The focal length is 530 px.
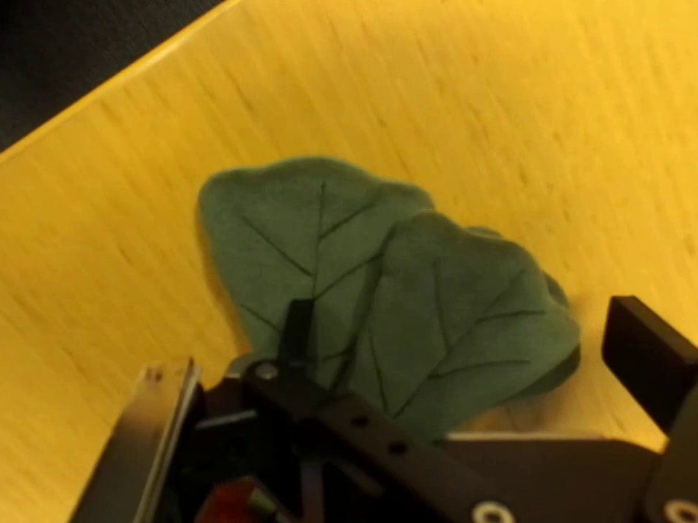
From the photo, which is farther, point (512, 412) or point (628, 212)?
point (512, 412)

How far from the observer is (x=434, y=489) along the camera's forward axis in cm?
7.4

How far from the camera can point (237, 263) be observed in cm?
15.8

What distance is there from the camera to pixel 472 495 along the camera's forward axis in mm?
72

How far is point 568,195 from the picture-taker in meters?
0.160

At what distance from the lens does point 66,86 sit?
86.1 centimetres

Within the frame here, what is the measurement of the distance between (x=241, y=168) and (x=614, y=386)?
14.8cm

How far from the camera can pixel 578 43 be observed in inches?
5.68

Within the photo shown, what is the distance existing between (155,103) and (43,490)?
14.2cm

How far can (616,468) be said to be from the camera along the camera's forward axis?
0.281 feet

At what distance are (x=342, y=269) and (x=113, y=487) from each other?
8.9 centimetres

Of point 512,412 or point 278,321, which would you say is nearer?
point 278,321

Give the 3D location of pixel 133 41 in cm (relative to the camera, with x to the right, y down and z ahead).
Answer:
(-33.3, -34.2, 84.0)

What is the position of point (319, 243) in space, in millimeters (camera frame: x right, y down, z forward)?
(-9, -5, 156)

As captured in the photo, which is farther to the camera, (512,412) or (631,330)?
(512,412)

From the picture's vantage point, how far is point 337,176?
152mm

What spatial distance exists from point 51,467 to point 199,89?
13.9 centimetres

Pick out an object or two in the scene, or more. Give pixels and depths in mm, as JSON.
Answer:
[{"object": "leaves", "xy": [368, 290], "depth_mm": 159}]
